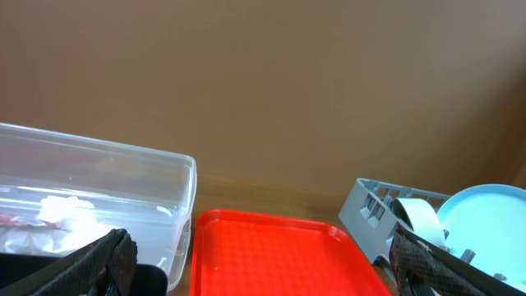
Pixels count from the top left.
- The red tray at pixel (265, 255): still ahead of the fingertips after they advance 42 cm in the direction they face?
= no
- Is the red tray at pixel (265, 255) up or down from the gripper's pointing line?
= down
